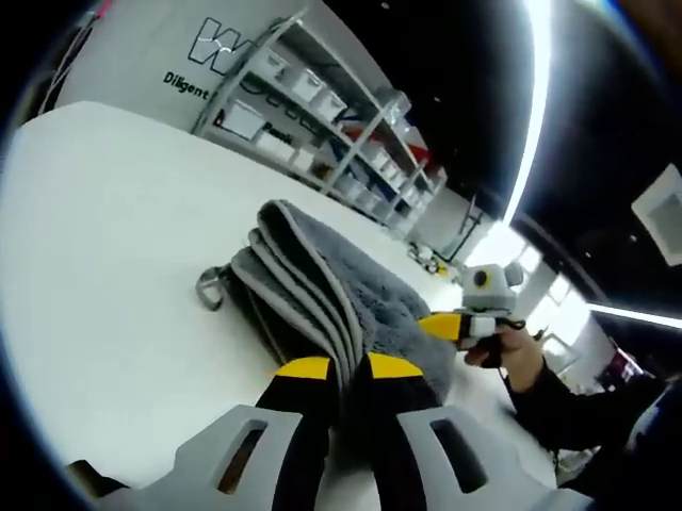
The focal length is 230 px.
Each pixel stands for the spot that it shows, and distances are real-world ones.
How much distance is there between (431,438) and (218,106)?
6.199 ft

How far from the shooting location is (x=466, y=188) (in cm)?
507.8

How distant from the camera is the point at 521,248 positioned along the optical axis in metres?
4.604

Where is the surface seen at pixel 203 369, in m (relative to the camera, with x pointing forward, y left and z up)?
(0.093, 0.077, -0.062)

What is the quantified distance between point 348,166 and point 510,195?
3.337 metres

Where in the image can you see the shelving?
(341,117)

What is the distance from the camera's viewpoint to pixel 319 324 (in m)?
0.114

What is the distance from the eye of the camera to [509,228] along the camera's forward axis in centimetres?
481.1

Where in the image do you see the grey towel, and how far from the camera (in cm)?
(320, 287), 12.5 cm

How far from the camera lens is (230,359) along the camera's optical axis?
11.2 cm

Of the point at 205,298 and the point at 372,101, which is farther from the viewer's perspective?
the point at 372,101

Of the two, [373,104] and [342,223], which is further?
[373,104]

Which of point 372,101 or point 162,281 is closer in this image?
point 162,281

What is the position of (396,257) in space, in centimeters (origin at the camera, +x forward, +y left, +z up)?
(84.1, -19.6, -1.0)

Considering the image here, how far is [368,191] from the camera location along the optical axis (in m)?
3.305

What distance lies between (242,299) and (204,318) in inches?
1.50

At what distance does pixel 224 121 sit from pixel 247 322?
2050 millimetres

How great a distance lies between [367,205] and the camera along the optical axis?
11.384 ft

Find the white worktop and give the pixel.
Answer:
[107,245]

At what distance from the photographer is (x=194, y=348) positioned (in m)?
0.100
